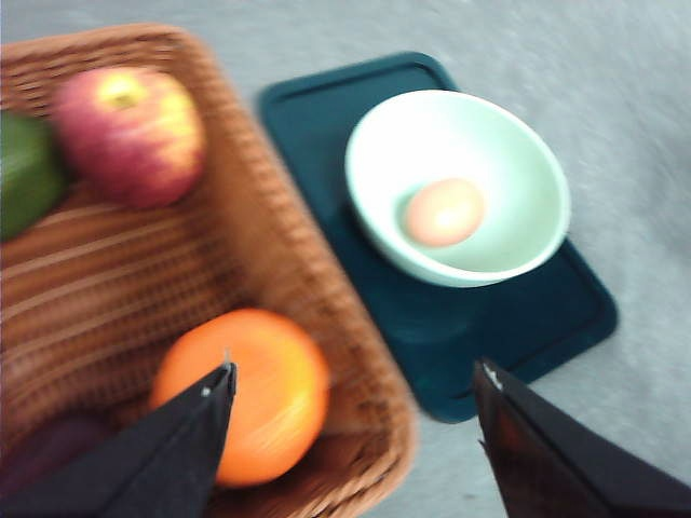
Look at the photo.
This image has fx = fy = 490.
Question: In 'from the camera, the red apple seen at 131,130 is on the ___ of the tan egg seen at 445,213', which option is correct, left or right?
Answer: left

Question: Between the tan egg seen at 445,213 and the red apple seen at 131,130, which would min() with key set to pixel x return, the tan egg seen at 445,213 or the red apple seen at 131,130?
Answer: the red apple

